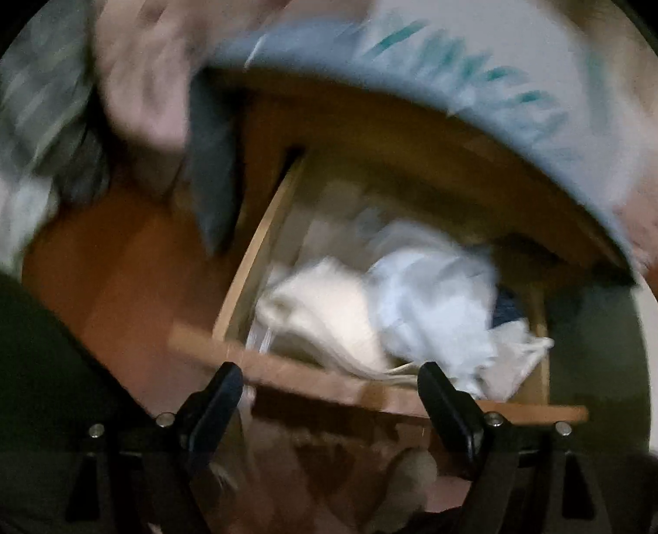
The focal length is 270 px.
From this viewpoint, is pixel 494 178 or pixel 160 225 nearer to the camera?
pixel 494 178

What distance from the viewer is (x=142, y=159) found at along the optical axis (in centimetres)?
51.9

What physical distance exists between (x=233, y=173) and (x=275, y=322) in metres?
0.178

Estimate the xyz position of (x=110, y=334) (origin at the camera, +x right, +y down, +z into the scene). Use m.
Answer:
(-0.479, 0.136, 0.426)

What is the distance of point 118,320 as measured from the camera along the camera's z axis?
44.6 centimetres

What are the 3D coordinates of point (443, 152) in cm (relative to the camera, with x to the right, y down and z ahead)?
(8.5, -8.7, 17.4)

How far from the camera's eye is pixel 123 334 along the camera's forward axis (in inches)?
17.16

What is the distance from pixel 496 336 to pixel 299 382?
227 mm

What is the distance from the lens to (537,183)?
5.86 inches

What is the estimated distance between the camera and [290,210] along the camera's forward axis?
1.114 feet

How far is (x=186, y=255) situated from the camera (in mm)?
560

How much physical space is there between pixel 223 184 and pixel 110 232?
560 mm

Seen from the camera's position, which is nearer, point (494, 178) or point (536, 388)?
point (494, 178)

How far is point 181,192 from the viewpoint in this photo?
0.544 m

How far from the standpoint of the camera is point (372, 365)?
0.173 meters

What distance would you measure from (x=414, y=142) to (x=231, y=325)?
202 millimetres

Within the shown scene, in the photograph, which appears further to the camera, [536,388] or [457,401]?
[536,388]
